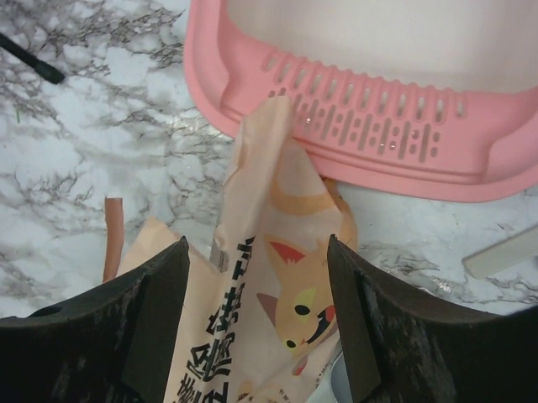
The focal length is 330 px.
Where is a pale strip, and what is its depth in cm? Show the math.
Pixel: (504, 253)
Endpoints: (499, 241), (510, 266)
Size in the image = √((510 − 499)² + (266 − 241)²) = 27 px
Physical size ≈ 2.4 cm
Distance = focal length × physical size / size in the image = 330 × 2.4 / 27 = 29.3 cm
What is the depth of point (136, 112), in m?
0.37
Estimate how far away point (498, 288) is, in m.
0.30
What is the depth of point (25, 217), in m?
0.42
